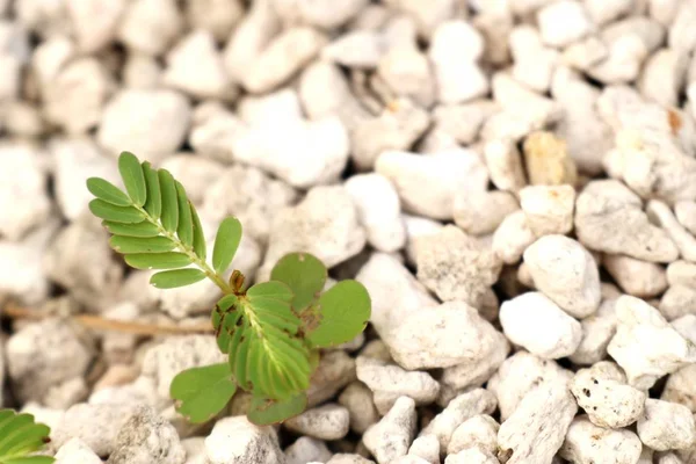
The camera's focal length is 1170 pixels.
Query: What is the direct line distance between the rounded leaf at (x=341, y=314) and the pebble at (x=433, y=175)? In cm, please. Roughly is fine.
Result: 3 cm
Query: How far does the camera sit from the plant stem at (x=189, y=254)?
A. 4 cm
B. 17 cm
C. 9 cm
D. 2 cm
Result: B
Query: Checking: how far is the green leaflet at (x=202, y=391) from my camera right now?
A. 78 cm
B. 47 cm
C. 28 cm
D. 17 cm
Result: D
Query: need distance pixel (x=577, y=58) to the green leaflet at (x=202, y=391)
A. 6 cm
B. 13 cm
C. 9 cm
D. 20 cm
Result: C
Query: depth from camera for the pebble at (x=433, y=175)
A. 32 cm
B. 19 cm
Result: B
